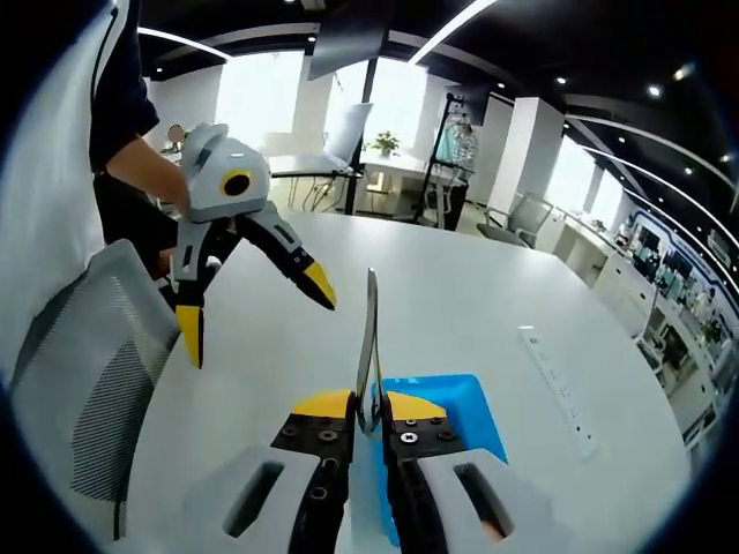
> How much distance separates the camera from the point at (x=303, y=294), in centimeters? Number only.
39.0
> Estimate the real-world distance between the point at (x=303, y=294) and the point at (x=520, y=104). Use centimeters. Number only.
477.1
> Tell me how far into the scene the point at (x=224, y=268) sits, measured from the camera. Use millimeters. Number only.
406
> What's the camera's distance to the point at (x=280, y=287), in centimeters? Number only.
39.3
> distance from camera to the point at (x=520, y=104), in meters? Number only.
2.784
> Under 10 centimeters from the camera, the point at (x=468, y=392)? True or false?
false
